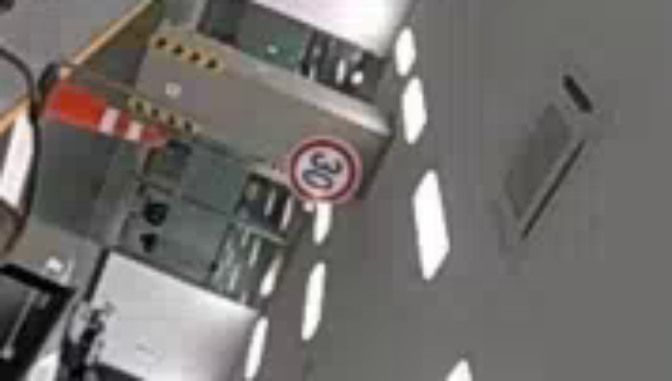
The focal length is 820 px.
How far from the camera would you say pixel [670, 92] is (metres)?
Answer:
3.54
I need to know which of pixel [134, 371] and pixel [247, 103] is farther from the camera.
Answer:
pixel [134, 371]
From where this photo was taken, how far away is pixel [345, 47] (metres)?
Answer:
9.15
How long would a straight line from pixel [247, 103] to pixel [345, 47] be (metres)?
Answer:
1.64
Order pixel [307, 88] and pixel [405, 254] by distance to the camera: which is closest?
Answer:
pixel [405, 254]
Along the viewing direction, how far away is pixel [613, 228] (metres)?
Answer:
3.55
